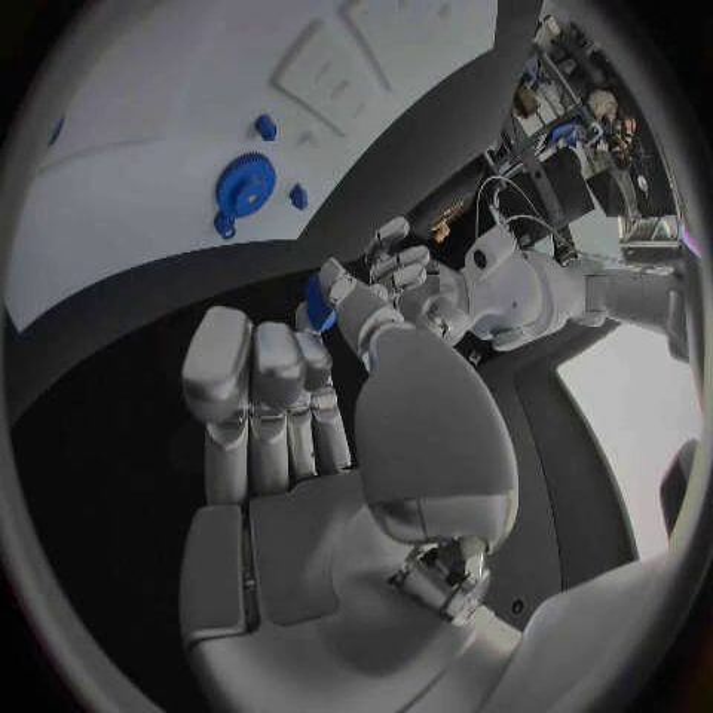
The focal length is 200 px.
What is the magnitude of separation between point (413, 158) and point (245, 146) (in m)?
0.313

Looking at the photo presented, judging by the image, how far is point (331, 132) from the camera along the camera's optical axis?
163 mm

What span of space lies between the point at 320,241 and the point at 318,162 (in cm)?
21.0

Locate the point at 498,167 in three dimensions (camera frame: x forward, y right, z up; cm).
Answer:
(68.4, 75.8, 77.9)

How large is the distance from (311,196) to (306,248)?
5.96 inches

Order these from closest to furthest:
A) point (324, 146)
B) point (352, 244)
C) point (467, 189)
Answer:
point (324, 146) < point (352, 244) < point (467, 189)

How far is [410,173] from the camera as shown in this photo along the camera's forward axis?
1.127 feet

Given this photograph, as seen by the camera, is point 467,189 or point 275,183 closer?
point 275,183

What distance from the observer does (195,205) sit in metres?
0.129

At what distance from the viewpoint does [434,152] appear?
30.4 centimetres

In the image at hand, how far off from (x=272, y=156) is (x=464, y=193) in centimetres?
145.5

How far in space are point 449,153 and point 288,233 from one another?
1.275ft

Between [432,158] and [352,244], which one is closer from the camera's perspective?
[432,158]

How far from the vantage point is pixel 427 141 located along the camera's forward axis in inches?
10.32

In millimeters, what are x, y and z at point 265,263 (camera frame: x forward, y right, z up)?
(328, -155, 133)

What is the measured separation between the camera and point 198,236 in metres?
0.160

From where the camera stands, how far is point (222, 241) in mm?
196

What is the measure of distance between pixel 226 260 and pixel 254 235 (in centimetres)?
5.1

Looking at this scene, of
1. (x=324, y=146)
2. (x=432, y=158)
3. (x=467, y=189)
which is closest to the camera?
(x=324, y=146)

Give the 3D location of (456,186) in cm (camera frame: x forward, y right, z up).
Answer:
(105.2, 71.1, 91.4)

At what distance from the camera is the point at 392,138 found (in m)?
0.222

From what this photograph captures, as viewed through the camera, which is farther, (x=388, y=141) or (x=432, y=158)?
(x=432, y=158)

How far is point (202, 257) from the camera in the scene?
0.646 ft
